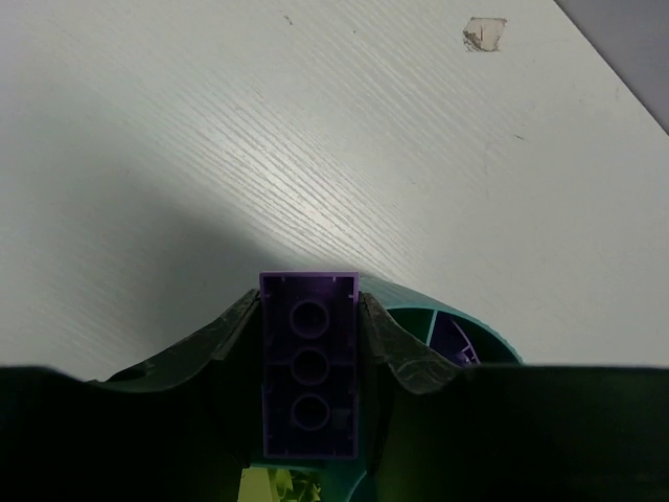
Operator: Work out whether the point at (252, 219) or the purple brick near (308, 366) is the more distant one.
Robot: The point at (252, 219).
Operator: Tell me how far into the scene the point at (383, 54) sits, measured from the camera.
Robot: 24.4 cm.
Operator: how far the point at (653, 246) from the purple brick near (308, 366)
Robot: 31.1 cm.
